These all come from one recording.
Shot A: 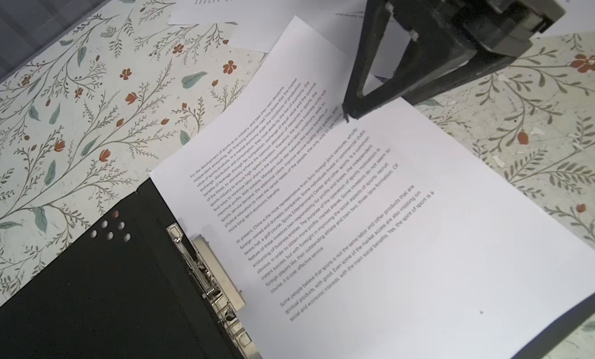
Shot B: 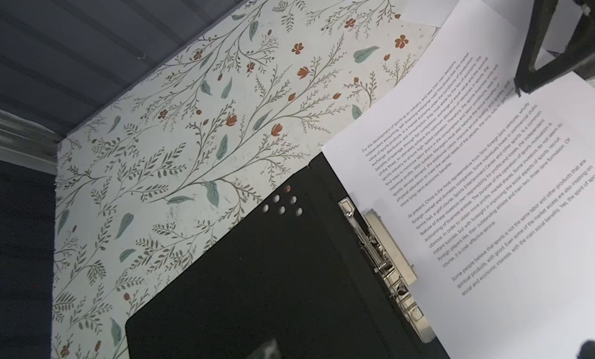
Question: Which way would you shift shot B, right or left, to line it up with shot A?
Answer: left

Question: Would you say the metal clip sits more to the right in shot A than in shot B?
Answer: no

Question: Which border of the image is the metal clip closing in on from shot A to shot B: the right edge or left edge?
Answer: right edge

